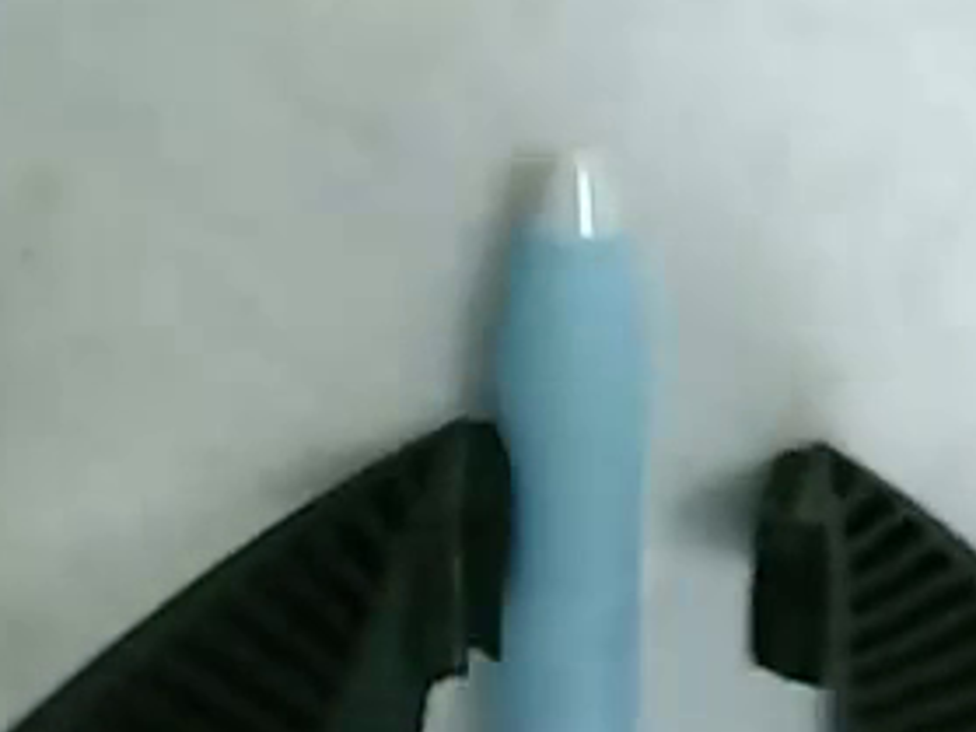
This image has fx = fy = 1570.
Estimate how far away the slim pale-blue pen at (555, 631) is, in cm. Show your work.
Real span ≈ 1.2 cm
Endpoints: (501, 630), (637, 634)
Span in pixels = √((637 − 501)² + (634 − 630)²) = 136 px
Distance = focal length × real span ÷ span in pixels = 1570 × 1.2 ÷ 136 = 13.9 cm
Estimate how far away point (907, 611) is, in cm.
10.5
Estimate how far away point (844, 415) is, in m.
0.133
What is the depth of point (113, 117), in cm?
12.0
